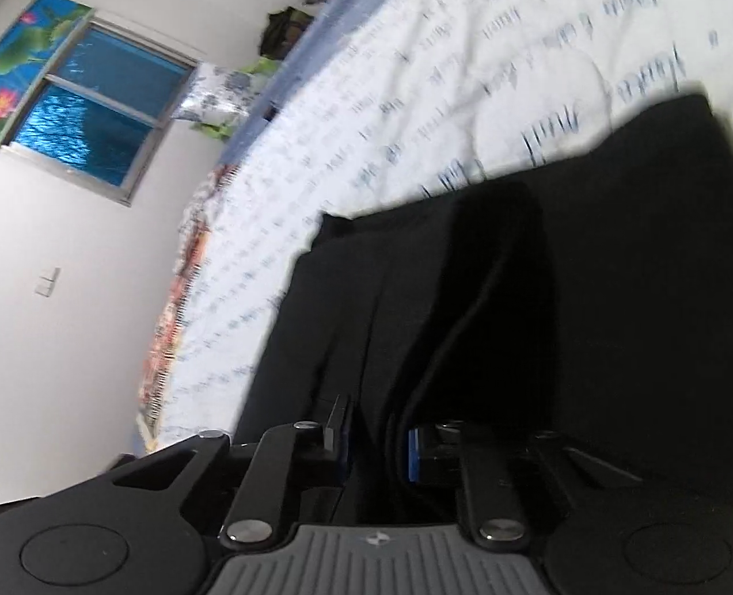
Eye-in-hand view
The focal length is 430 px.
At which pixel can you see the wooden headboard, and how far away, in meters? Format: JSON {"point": null, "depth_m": null}
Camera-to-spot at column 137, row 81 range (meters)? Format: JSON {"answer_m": 2.41}
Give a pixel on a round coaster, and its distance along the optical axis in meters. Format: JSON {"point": null, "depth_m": null}
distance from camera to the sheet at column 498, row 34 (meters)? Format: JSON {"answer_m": 0.25}
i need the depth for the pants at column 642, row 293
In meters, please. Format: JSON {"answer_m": 0.11}
